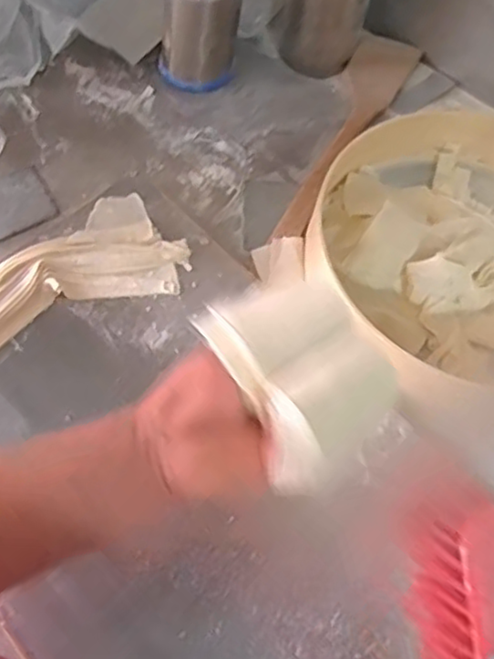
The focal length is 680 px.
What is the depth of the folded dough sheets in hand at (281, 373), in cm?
36.9
